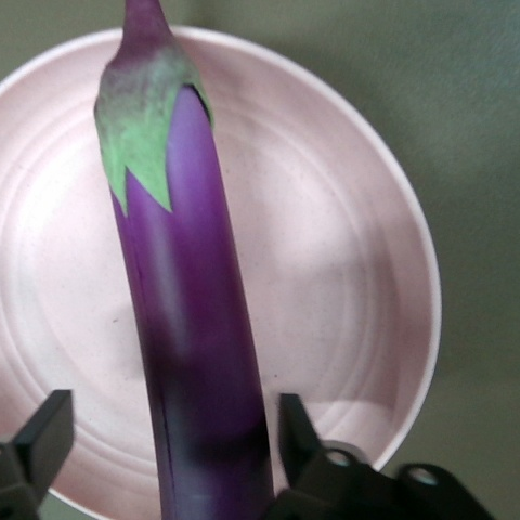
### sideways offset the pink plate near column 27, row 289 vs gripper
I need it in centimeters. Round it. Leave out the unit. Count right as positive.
-7

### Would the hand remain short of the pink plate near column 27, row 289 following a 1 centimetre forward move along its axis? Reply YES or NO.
YES

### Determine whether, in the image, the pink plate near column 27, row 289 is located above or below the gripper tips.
above

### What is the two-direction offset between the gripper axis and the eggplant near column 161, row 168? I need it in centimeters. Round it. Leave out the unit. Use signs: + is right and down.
[0, -9]

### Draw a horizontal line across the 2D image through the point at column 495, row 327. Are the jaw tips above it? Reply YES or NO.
NO

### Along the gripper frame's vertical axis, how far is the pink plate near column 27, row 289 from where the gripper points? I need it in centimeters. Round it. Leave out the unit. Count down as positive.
-5

